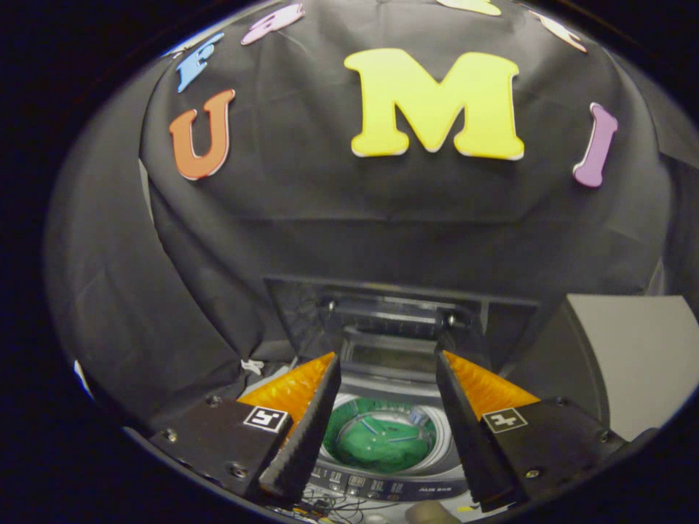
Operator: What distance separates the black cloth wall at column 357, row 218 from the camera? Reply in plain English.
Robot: That's 54.0 cm.
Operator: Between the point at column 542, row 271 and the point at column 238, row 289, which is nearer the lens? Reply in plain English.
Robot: The point at column 542, row 271 is closer.
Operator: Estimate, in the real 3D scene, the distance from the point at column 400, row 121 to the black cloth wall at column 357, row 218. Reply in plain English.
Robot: ~27.0 cm
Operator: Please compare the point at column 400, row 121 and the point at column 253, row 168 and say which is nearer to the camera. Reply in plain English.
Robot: The point at column 400, row 121 is the nearer one.
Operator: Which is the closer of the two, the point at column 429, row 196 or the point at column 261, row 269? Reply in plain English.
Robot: The point at column 429, row 196, by the look of it.
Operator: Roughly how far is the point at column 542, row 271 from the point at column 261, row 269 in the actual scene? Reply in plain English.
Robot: 85.0 cm or so.
